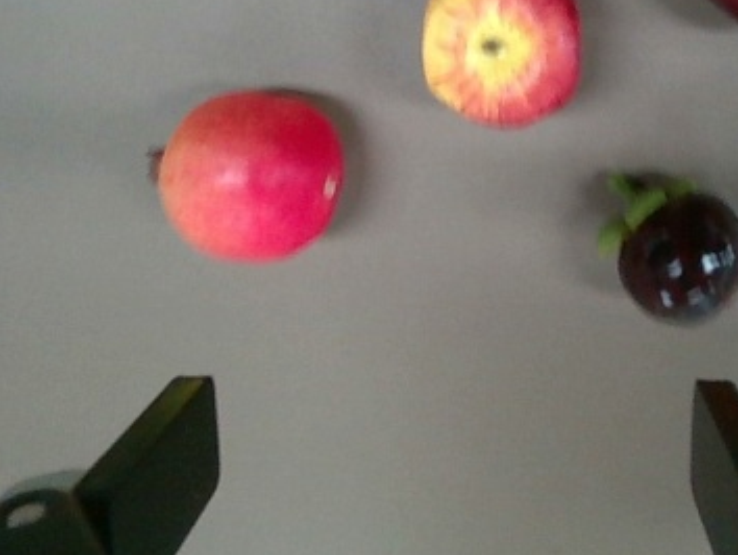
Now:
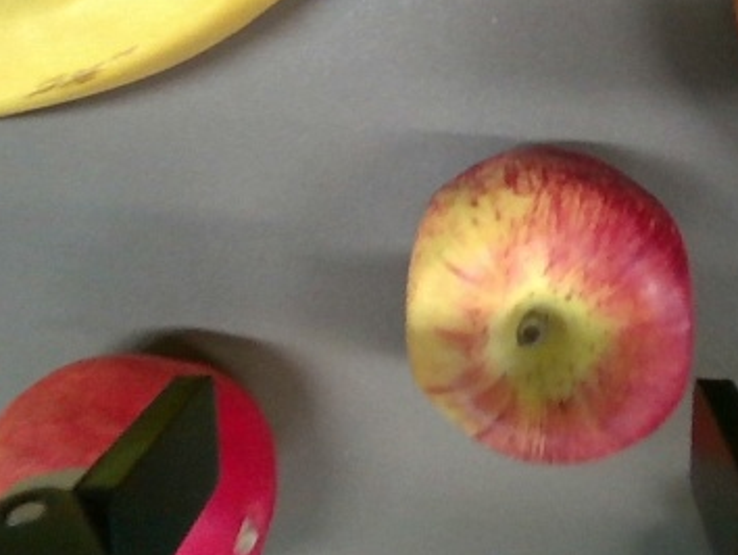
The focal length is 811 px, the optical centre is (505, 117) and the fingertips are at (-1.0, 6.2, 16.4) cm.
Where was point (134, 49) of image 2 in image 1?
out of view
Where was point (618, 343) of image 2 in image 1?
[536, 51]
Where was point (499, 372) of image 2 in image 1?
[472, 69]
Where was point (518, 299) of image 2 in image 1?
[482, 27]
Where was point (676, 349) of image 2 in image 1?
[569, 56]
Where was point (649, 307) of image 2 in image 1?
[553, 32]
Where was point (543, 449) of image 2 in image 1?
[497, 114]
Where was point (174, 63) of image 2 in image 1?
out of view
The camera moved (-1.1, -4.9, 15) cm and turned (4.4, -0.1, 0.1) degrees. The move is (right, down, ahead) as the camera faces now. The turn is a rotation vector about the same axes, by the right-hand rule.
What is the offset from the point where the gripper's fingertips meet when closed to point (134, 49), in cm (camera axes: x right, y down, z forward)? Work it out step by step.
Same point in image 1: out of view, so can't triangulate
Depth ~ 19.8 cm
Right of the camera = (x - centre x) * depth / focal length = (134 - 505) * 19.8 / 811 = -9.1 cm
Down from the camera = (y - centre y) * depth / focal length = (49 - 117) * 19.8 / 811 = -1.7 cm
Offset = (right, down, depth) - fingertips = (-9.1, -1.7, 19.8) - (-1.0, 6.2, 16.4) = (-8.1, -7.9, 3.4) cm
Between the fingers? no
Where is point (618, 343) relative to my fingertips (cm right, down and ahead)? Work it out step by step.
Same point in image 1: (536, 51)
Lens distortion: small
Without the rotation = (536, 51) rotated by (-4.4, 0.1, -0.1) degrees = (537, 113)
Parallax in y = 113 - 343 = -230 px
Pixels from centre = 113 - 117 = -4 px
Depth = (focal length * move down - pixels from centre * move ahead) / parallax = (811 * (-4.9) - (-4) * 15) / (-230) = (-3973.9 - (-60)) / (-230) = -3913.9 / (-230) = 17.0 cm
Right of the camera = (x - centre x) * depth / focal length = (618 - 505) * 17.0 / 811 = 2.4 cm
Down from the camera = (y - centre y) * depth / focal length = (343 - 117) * 17.0 / 811 = 4.7 cm
Offset = (right, down, depth) - fingertips = (2.4, 4.7, 17.0) - (-1.0, 6.2, 16.4) = (3.4, -1.5, 0.6) cm
Between the fingers? maybe
